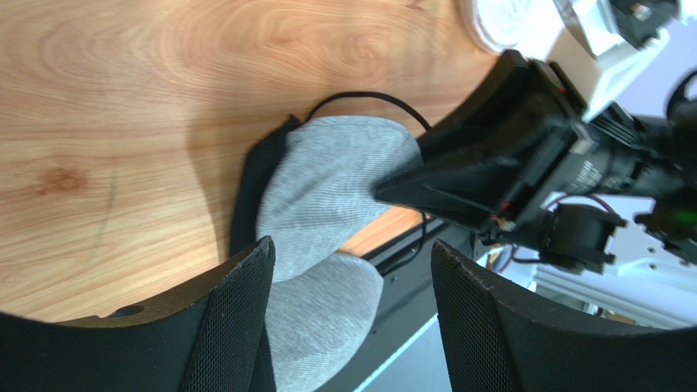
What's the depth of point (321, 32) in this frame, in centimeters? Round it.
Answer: 22 cm
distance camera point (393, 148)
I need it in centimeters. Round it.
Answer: 22 cm
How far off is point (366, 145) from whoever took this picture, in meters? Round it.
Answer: 0.21 m
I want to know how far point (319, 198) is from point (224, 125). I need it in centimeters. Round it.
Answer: 7 cm
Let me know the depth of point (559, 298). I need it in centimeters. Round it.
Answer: 82 cm
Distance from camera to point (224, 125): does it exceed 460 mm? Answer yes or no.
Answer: no
